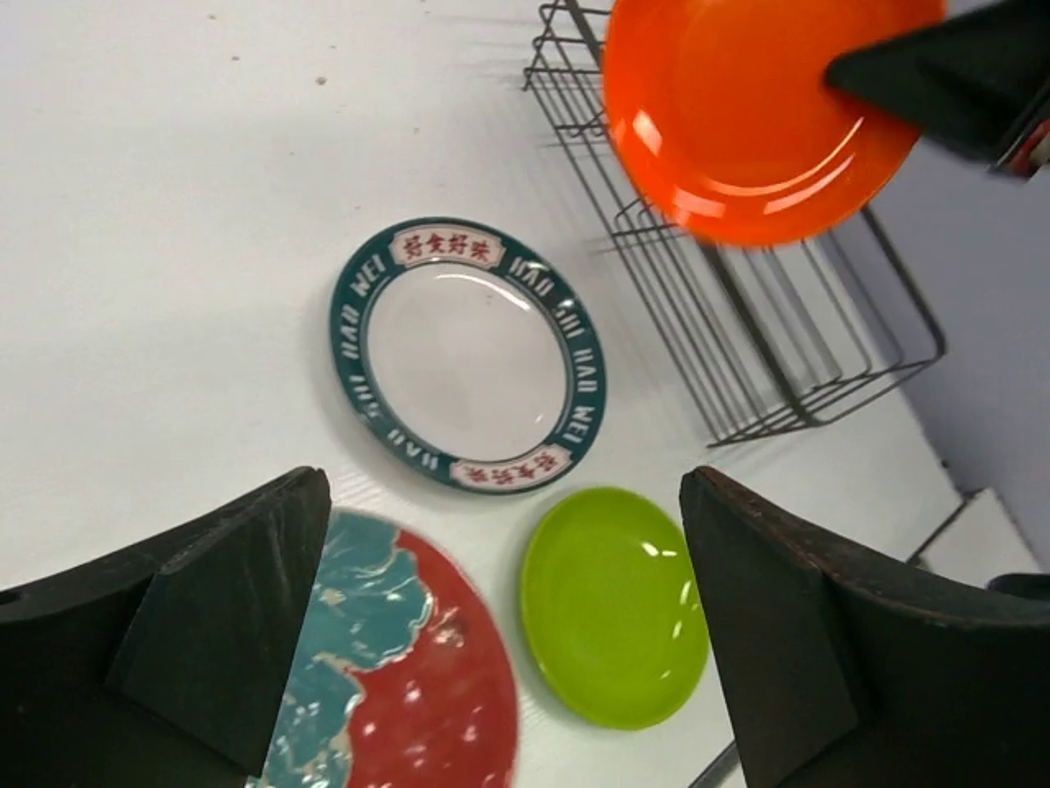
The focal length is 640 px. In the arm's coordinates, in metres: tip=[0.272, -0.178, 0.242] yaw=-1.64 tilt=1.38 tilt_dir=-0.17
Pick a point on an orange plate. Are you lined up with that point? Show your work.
Orange plate: at (734, 138)
Going straight down, the gripper lands at: (306, 610)
Error right in the image ≈ 0.127 m
Error up in the image ≈ 0.197 m
Image right, in the arm's axes = (cos(yaw), sin(yaw)) = (cos(-1.64), sin(-1.64)) = (-0.069, -0.998)
Image up, in the arm's axes = (-sin(yaw), cos(yaw)) = (0.998, -0.069)
Move = error right × image right + error up × image up = 0.127 × (-0.069, -0.998) + 0.197 × (0.998, -0.069) = (0.188, -0.140) m
New position = tip + move = (0.272, -0.178) + (0.188, -0.140) = (0.460, -0.318) m
Distance to move = √(0.188² + (-0.140)²) = 0.234 m
Lined up (within 0.02 m)? 0.234 ≥ 0.02, so no
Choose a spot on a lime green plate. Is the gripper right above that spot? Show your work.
Lime green plate: at (611, 603)
Going straight down, the gripper lands at: (306, 610)
Error right in the image ≈ 0.192 m
Error up in the image ≈ 0.019 m
Image right, in the arm's axes = (cos(yaw), sin(yaw)) = (cos(-1.64), sin(-1.64)) = (-0.069, -0.998)
Image up, in the arm's axes = (-sin(yaw), cos(yaw)) = (0.998, -0.069)
Move = error right × image right + error up × image up = 0.192 × (-0.069, -0.998) + 0.019 × (0.998, -0.069) = (0.006, -0.193) m
New position = tip + move = (0.272, -0.178) + (0.006, -0.193) = (0.278, -0.371) m
Distance to move = √(0.006² + (-0.193)²) = 0.193 m
Lined up (within 0.02 m)? 0.193 ≥ 0.02, so no
